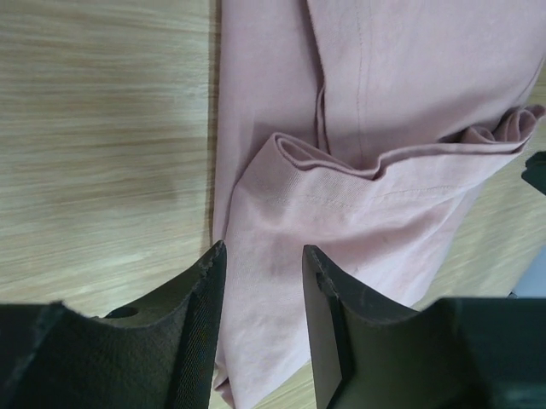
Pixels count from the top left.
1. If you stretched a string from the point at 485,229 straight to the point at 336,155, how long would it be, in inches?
approx 12.7 inches
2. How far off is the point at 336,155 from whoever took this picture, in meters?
It's 0.180 meters away.
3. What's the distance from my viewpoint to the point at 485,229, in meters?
About 0.405 meters from the camera.
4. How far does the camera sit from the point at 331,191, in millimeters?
Close to 165 millimeters.
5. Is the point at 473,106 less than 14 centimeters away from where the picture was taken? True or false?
false
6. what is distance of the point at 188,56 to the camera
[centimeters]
Roughly 12.9 centimeters.
